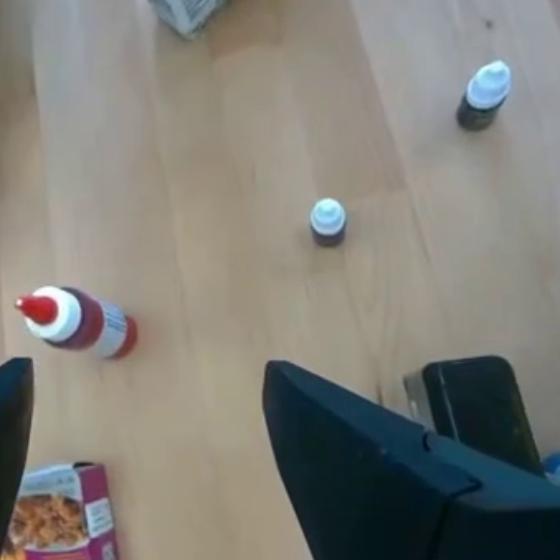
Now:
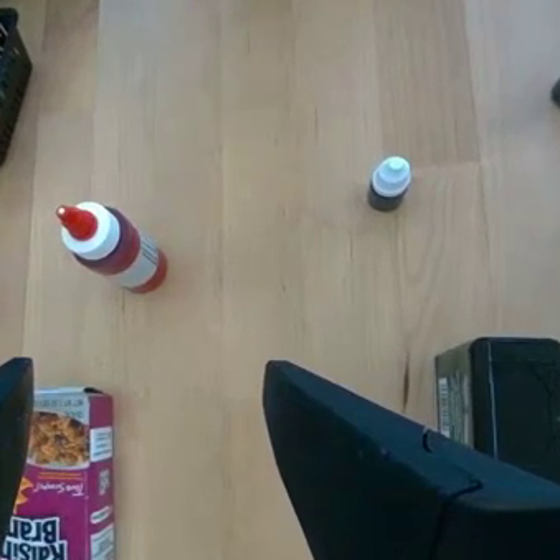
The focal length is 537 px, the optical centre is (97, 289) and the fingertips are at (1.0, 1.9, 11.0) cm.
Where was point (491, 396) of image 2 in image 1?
[450, 416]
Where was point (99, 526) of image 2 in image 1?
out of view
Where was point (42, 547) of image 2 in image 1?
out of view
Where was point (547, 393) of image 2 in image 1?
[499, 408]
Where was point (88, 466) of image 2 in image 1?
[88, 543]
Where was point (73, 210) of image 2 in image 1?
[31, 299]
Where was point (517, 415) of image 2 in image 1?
[477, 433]
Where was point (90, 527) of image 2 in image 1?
out of view
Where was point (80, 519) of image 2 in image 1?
out of view
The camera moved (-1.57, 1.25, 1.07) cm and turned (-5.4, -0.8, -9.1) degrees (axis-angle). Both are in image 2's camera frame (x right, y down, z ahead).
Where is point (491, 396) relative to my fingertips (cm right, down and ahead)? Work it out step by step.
In image 1: (450, 416)
Lens distortion: small
Corrected for the turn = (450, 416) rotated by (5.4, 0.8, 9.1) degrees = (432, 418)
Parallax in x = 432 − 491 = -59 px
Pixels from centre = 432 − 97 = 335 px
Depth = (focal length × move right − pixels from centre × move ahead) ÷ parallax = (537 × (-1.57) − 335 × 1.07) ÷ (-59) = (-843.09 − 358.45) ÷ (-59) = -1201.54 ÷ (-59) = 20.4 cm
Right of the camera ≈ 15.2 cm
Down from the camera ≈ 4.1 cm
From the fingertips = (right, down, depth) − fingertips = (15.2, 4.1, 20.4) − (1.0, 1.9, 11.0) = (14.2, 2.2, 9.4) cm
Would the fingertips close on that exact spot? no
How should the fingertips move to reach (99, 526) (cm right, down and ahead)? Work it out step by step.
In image 1: out of view, so can't triangulate
Estimated depth ≈ 30.9 cm
Right of the camera = (x − centre x) × depth ÷ focal length = (99 − 97) × 30.9 ÷ 537 = 0.1 cm
Down from the camera = (y − centre y) × depth ÷ focal length = (526 − 289) × 30.9 ÷ 537 = 13.6 cm
From the fingertips = (right, down, depth) − fingertips = (0.1, 13.6, 30.9) − (1.0, 1.9, 11.0) = (-0.9, 11.7, 19.9) cm
Would the fingertips close on that exact spot? no
